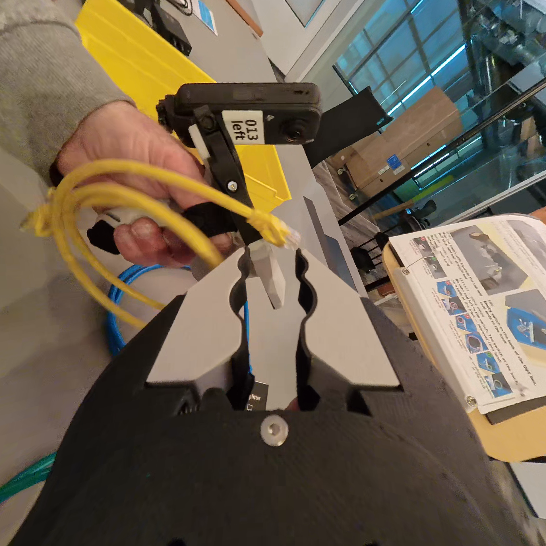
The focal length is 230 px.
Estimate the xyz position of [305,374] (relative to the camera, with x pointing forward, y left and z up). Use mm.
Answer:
(77, -11, -34)

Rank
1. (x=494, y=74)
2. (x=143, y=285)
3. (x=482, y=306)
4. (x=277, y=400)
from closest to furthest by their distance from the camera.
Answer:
(x=143, y=285), (x=277, y=400), (x=482, y=306), (x=494, y=74)

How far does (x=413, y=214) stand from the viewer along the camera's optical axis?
401.0cm

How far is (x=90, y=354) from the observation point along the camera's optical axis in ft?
0.66

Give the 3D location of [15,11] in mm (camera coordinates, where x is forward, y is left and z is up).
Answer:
(125, 141, 143)

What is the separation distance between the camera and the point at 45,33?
5.23 inches

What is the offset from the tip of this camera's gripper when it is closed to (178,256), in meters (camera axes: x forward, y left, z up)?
(0.033, 0.077, -0.002)

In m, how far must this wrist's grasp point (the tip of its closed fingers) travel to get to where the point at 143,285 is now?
0.18

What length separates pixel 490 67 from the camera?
399.2 cm

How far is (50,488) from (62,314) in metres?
0.21

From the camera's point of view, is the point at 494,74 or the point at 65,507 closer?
the point at 65,507

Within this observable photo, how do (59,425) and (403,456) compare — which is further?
(59,425)

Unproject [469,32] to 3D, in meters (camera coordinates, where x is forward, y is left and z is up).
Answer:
(3.970, -3.408, 4.166)

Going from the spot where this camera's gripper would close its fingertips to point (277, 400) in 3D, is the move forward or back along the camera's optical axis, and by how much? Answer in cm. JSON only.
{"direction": "forward", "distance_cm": 15.8}

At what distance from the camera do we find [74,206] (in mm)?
144

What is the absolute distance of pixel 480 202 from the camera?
344.0 cm

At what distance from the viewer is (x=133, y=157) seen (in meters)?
0.15

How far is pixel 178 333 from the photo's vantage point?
0.08 meters

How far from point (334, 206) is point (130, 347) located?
11.062 ft

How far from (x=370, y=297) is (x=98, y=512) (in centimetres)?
277.8

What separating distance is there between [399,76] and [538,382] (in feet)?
22.20

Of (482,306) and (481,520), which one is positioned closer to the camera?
(481,520)

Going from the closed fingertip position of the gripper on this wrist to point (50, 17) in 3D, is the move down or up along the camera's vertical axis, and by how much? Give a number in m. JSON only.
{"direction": "up", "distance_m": 0.136}

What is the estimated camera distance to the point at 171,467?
44mm

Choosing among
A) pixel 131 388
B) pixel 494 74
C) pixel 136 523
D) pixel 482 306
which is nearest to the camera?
pixel 136 523

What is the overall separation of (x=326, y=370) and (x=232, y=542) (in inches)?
1.59

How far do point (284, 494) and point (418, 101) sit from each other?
14.874 ft
